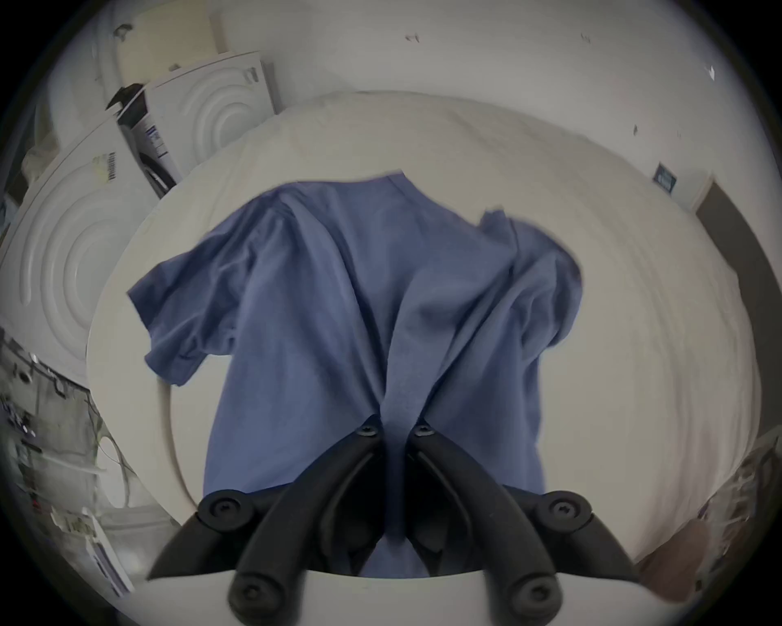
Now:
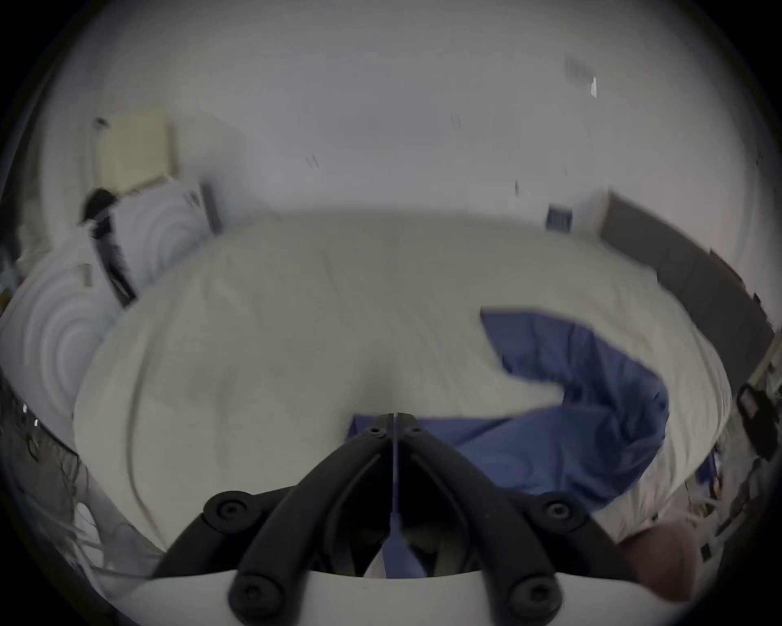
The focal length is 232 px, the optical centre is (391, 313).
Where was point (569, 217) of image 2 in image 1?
[673, 183]
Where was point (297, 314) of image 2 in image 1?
[489, 181]
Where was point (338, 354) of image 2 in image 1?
[575, 249]
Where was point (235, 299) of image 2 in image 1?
[363, 151]
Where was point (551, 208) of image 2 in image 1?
[661, 166]
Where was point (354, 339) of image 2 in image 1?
[583, 235]
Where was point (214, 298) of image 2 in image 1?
[318, 151]
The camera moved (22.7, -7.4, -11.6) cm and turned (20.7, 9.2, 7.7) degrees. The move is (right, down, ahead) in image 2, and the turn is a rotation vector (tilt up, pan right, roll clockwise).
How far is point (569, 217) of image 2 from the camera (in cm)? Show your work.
Same point in image 1: (673, 183)
Lens distortion: too large to triangulate
Depth ≈ 96.0 cm
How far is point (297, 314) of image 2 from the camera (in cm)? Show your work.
Same point in image 1: (489, 181)
Lens distortion: too large to triangulate
Depth ≈ 39.9 cm
